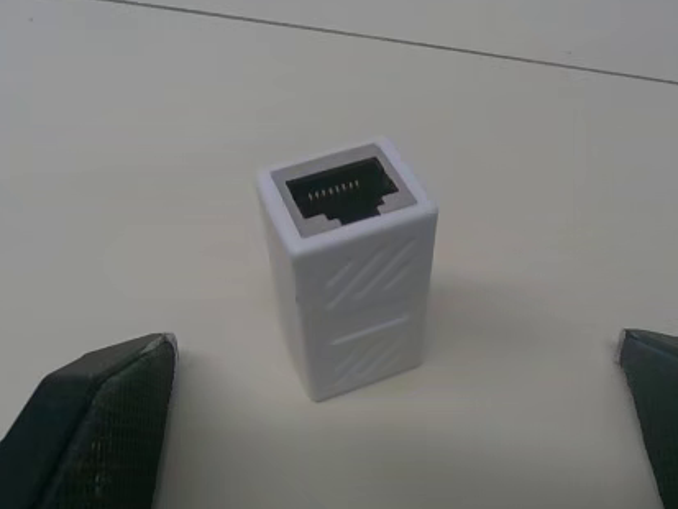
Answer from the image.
Depth estimate for pixel x=307, y=381, please.
Answer: around 10.0 cm
Any white coupler in view? Yes or no?
Answer: yes
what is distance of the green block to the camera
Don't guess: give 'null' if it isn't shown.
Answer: null
